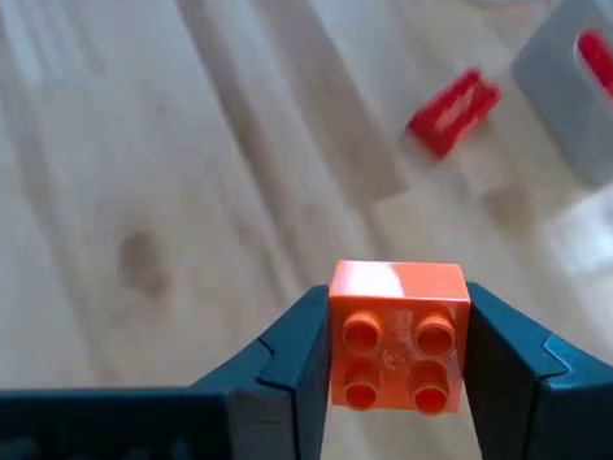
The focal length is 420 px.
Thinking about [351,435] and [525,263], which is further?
[525,263]

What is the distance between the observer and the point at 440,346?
88mm

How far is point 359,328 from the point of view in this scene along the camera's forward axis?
94mm

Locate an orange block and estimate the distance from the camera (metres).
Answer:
(400, 337), 0.093 metres

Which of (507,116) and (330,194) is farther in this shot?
(507,116)

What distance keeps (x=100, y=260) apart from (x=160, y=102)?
0.304ft

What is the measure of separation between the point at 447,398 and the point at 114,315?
0.155m

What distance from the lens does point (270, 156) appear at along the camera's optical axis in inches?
9.52

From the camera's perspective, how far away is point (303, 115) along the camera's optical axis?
10.11 inches

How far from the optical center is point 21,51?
232 millimetres

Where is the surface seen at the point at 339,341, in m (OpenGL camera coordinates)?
(0.008, -0.025, -0.096)

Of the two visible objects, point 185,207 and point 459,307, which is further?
point 185,207

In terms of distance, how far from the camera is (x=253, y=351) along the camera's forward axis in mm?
72

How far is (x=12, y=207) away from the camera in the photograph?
20.3cm

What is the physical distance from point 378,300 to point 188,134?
17.6 centimetres

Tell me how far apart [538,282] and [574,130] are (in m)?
0.115

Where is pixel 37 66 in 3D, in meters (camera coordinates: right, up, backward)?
(-0.137, 0.084, -0.231)

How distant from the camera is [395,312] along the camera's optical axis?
3.64 inches
